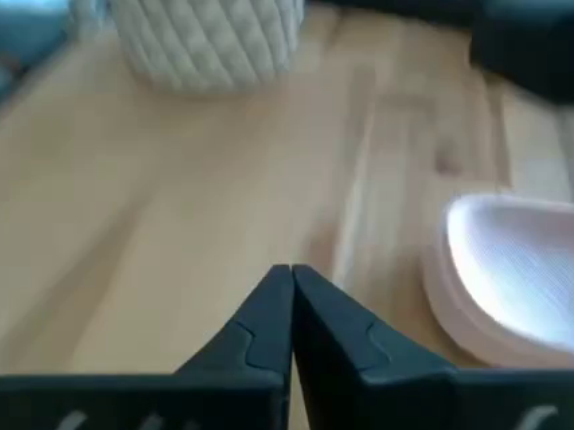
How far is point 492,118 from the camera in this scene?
0.293m

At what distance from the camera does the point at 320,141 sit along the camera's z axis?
0.271 meters

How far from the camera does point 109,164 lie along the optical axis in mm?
249

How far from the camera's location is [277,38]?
273 millimetres

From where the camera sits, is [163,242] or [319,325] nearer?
[319,325]

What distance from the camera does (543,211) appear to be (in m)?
0.208

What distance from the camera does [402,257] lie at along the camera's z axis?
22.0 cm

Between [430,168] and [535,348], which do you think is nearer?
[535,348]

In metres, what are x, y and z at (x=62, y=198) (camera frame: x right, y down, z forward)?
(-0.124, -0.009, 0.231)

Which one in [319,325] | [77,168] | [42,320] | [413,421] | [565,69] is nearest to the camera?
[413,421]

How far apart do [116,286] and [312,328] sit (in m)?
0.145

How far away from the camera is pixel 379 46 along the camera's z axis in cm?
34.4

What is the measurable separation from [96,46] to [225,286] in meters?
0.242

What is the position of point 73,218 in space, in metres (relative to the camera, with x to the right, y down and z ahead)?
(-0.114, 0.002, 0.222)

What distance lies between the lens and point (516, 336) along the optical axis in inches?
6.60

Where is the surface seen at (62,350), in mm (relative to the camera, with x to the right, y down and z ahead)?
(-95, 57, 178)

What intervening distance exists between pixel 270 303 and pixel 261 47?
0.731 feet

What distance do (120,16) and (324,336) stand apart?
25.4 centimetres

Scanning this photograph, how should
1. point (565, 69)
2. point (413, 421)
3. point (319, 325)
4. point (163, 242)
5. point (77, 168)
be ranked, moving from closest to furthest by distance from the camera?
point (413, 421)
point (319, 325)
point (565, 69)
point (163, 242)
point (77, 168)

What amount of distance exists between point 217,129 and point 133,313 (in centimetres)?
13.1

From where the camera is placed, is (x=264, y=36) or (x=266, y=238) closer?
(x=266, y=238)

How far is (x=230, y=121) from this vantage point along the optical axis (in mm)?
278

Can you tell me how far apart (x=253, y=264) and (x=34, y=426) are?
177 mm
